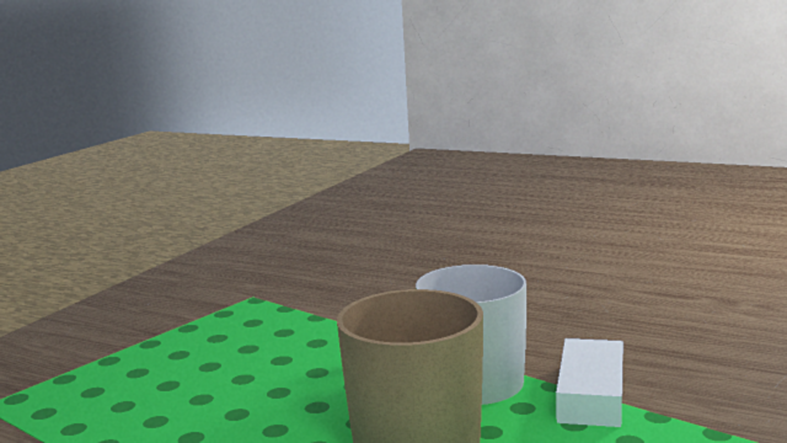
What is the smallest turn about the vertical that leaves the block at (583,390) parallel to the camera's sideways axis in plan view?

76 degrees

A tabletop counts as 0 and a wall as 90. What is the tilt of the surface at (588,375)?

0 degrees

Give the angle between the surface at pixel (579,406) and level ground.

90 degrees

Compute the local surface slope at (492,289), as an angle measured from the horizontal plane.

89 degrees

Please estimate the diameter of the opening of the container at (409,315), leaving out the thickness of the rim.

0.087 m

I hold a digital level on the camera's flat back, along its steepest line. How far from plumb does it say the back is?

16 degrees

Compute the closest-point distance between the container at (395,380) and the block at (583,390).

0.052 m

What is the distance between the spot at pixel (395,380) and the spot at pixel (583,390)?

0.144 m

